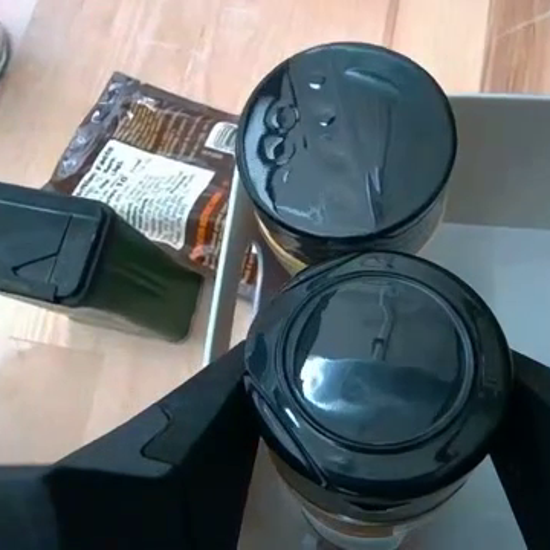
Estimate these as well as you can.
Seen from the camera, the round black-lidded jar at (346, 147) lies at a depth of 10 cm.
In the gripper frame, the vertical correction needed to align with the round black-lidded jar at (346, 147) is 5 cm up.
